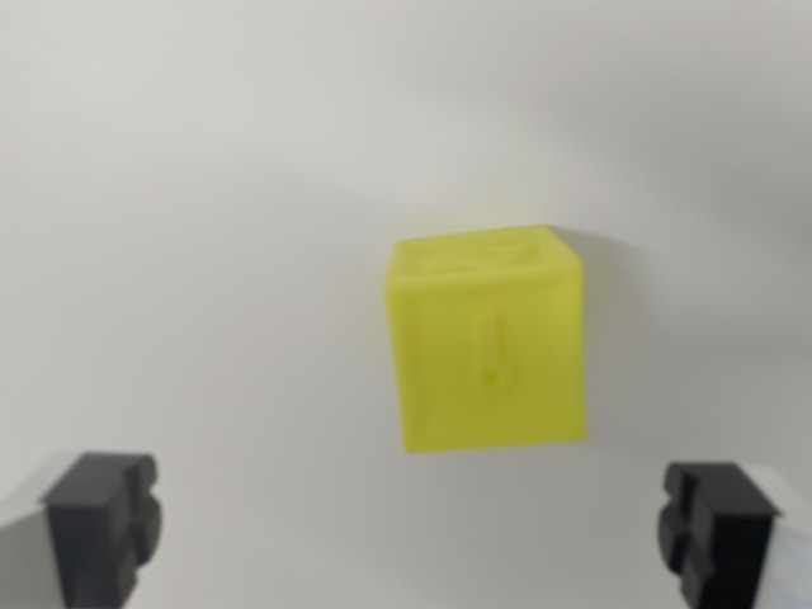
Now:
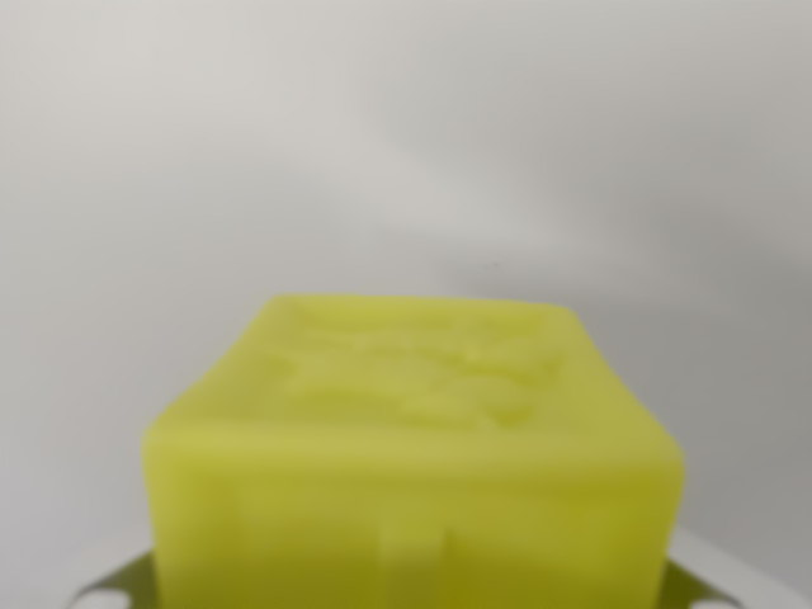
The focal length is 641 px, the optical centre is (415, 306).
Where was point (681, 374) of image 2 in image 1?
[702, 315]
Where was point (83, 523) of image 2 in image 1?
[234, 502]
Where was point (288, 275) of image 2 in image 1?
[374, 281]
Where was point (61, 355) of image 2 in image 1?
[204, 370]
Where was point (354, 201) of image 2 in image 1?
[419, 215]
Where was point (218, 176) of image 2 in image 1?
[310, 212]
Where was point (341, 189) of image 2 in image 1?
[408, 207]
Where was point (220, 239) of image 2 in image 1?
[317, 260]
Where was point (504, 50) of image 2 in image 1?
[523, 79]
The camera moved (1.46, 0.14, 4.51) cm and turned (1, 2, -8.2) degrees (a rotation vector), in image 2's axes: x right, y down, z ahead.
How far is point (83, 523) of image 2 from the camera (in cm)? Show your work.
Match in image 1: (234, 502)
Lens distortion: small
Corrected for the turn = (234, 502) rotated by (-1, -2, 8.2) degrees = (181, 487)
Disparity in x = 181 − 83 = 98 px
Pixels from centre = 181 − 415 = -234 px
Depth = (focal length × move right − pixels from centre × move ahead) / disparity = (641 × 1.46 − (-234) × 4.51) / 98 = (935.86 − (-1055.34)) / 98 = 1991.2 / 98 = 20.3 cm
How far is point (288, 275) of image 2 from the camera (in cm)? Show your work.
Match in image 1: (374, 281)
Lens distortion: small
Corrected for the turn = (374, 281) rotated by (-1, -2, 8.2) degrees = (355, 285)
Disparity in x = 355 − 288 = 67 px
Pixels from centre = 355 − 415 = -60 px
Depth = (focal length × move right − pixels from centre × move ahead) / disparity = (641 × 1.46 − (-60) × 4.51) / 67 = (935.86 − (-270.6)) / 67 = 1206.46 / 67 = 18.0 cm
